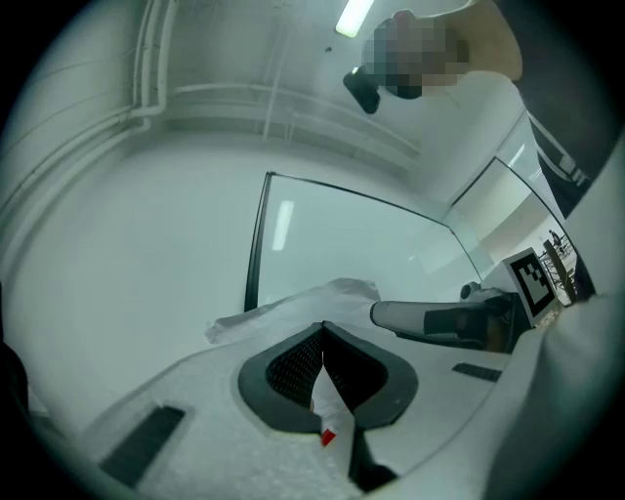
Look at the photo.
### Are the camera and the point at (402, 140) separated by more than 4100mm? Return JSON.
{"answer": false}

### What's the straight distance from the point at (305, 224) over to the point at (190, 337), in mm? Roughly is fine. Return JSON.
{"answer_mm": 315}

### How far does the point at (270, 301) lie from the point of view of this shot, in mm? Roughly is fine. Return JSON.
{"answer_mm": 225}

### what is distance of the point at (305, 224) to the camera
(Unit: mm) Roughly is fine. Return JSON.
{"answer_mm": 354}

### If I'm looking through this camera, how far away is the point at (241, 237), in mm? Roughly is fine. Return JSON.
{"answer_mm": 665}

